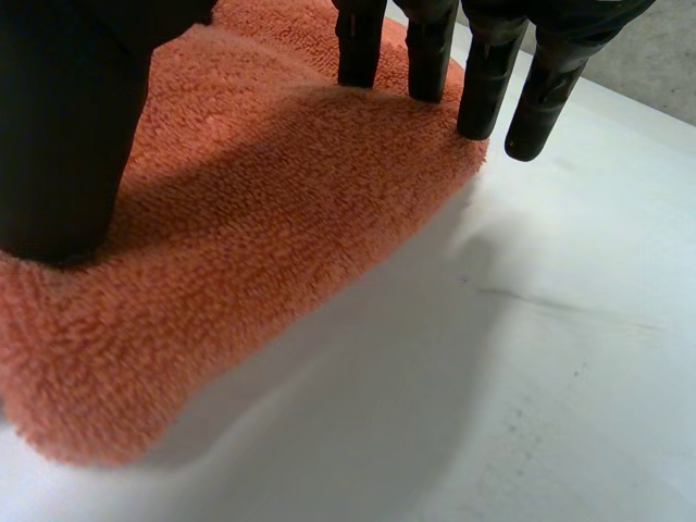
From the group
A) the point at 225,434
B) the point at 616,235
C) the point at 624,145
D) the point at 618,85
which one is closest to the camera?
the point at 225,434

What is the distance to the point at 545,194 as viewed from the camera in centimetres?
24.6

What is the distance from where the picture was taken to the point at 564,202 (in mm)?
244

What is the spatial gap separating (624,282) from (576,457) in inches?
4.28

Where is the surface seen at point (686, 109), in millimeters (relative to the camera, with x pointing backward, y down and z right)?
(-504, -176, 407)

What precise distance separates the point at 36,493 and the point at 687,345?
0.22 m

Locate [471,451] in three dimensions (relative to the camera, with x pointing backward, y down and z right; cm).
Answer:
(-11.6, 5.3, 3.5)

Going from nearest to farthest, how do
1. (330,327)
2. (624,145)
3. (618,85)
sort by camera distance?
(330,327) → (624,145) → (618,85)

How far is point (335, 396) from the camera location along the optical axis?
118mm

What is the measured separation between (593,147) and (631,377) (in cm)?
24.0

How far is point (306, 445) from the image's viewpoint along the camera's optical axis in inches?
4.20

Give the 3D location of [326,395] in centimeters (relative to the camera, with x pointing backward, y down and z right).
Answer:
(-11.8, 3.8, -0.5)

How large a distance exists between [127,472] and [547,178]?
260 mm

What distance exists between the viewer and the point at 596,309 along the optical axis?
0.580ft

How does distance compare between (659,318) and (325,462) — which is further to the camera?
(659,318)

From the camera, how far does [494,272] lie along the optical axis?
0.18 metres

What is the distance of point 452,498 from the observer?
0.11 m

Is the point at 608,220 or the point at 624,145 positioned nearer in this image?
the point at 608,220

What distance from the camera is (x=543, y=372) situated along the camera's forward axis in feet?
0.47

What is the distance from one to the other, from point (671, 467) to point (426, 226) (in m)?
0.12

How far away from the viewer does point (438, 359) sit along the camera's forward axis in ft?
0.45

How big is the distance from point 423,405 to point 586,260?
12.9 centimetres

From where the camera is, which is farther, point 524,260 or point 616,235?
point 616,235
